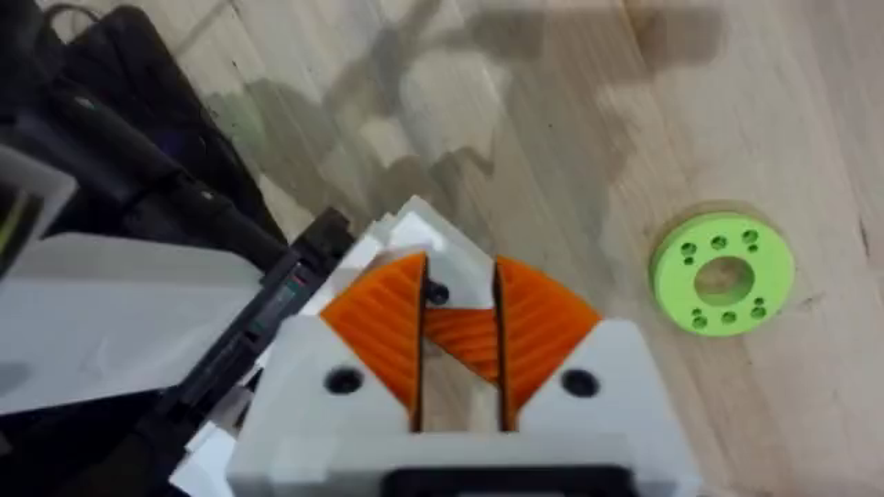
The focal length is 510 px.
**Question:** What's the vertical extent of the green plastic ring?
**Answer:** It's 2.1 cm tall.

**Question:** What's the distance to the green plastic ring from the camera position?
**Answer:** Roughly 36.2 cm.

